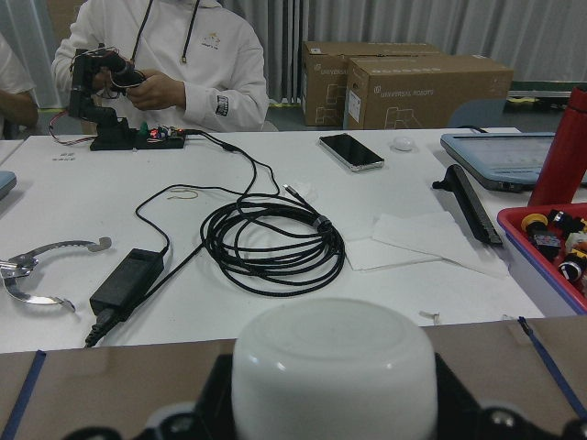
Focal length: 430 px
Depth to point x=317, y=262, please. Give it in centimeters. 62.4 centimeters
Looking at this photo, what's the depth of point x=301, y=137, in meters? 1.011 meters
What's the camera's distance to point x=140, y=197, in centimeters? 77.3 centimeters
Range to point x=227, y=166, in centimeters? 88.0 centimeters
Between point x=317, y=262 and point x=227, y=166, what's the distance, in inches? 13.9 inches
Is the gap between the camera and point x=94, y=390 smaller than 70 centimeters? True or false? true
